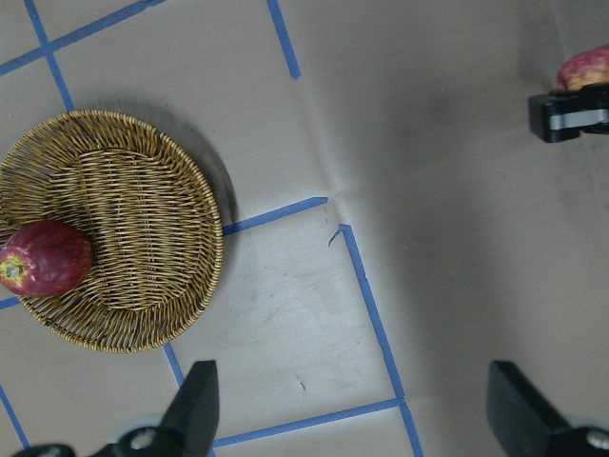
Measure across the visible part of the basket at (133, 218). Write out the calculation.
Actual span ≈ 25.0 cm
Opposite edges: (111, 112), (111, 351)
Span in the image = 351 − 112 = 239 px
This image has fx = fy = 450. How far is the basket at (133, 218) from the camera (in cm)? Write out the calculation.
Distance from the camera = focal length × actual span ÷ span in the image = 450 × 25.0 ÷ 239 = 47.1 cm
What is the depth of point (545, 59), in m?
0.404
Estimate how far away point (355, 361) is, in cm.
48.8
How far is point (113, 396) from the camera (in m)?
0.532
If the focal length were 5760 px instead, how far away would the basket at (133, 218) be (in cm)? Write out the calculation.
Distance from the camera = focal length × actual span ÷ span in the image = 5760 × 25.0 ÷ 239 = 602.5 cm
